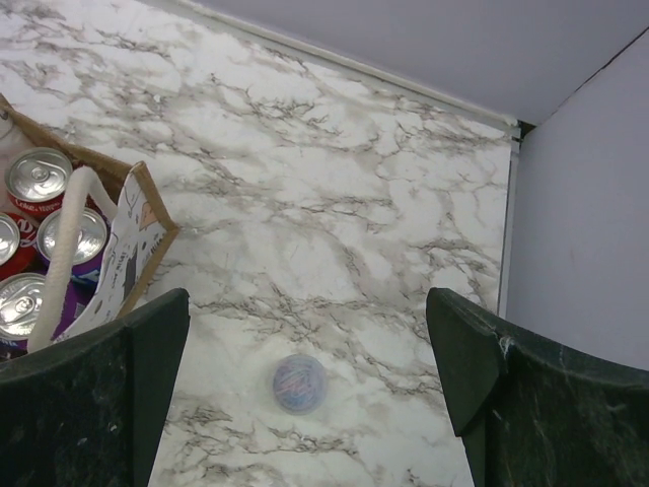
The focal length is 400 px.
How big is the gap between the gripper tips and the Coke can near column 37, row 177 in centimeters? No need to be exact. Tell me briefly.

About 33 cm from the Coke can near column 37, row 177.

Measured only along the gripper's pointing direction, how far away from the fingertips is the handle in centimeters? No need to be exact. Tell me briefly.

10 cm.

How far left/right must the TCP travel to sit in line with the purple can near column 93, row 233 in centimeters? No need to be exact. Tell me briefly.

Maybe 19 cm to the left.

how far from the red can near column 18, row 253 are the gripper tips right now
Measure in centimeters. No need to be exact. Tell me briefly.

Looks like 31 cm.

Is the purple can near column 93, row 233 still farther away than 30 cm along the line the tool tip is pointing? (Y/N)

N

Advance the TCP 27 cm along its approach direction: would it remain short of the bag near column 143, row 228? (Y/N)

N

